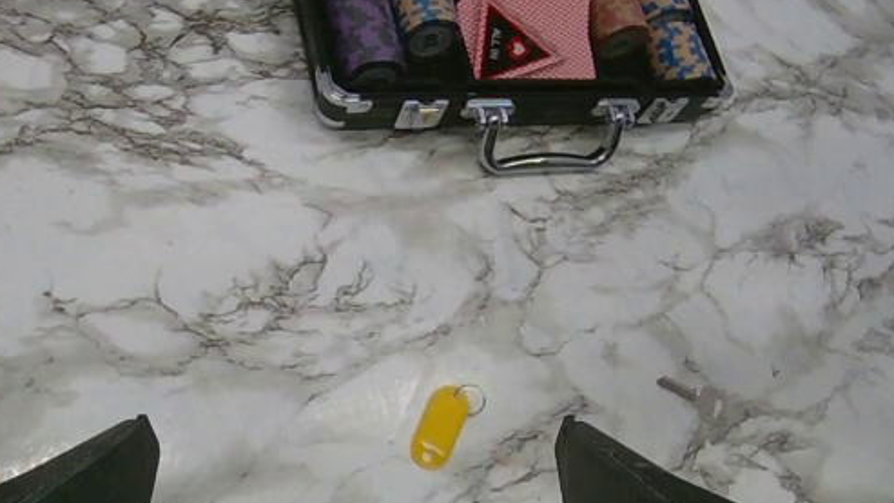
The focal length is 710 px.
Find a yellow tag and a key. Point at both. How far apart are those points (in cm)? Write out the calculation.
Yellow tag: pixel (436, 440), depth ≈ 39.3 cm
Key: pixel (709, 400), depth ≈ 45.8 cm
Difference in the image plane ≈ 18.3 cm
Depth difference = 45.8 - 39.3 = 6.5 cm
Total distance = √(difference in the image plane² + depth difference²) = √(18.3² + 6.5²) = 19.4 cm
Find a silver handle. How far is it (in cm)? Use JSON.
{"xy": [492, 113], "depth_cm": 42.9}
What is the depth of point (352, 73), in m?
0.404
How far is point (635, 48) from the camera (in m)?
0.496
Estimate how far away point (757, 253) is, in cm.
50.9
